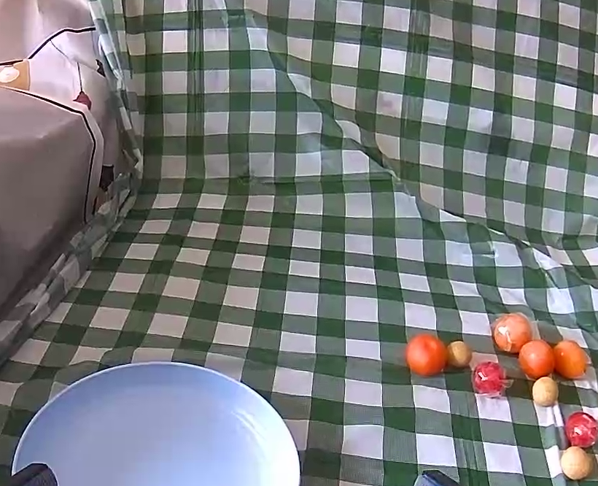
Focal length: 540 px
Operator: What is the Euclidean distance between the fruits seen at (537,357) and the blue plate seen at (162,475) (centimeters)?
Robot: Straight line: 35.0 centimeters.
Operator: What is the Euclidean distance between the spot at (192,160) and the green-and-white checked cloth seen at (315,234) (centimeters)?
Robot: Straight line: 19.7 centimeters.
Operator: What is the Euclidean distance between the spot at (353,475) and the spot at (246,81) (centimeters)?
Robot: Straight line: 50.9 centimeters.
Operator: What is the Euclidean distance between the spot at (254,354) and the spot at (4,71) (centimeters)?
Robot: Straight line: 52.1 centimeters.
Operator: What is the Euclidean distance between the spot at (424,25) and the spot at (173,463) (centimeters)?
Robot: Straight line: 58.5 centimeters.
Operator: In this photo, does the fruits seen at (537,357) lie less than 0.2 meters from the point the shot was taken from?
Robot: No
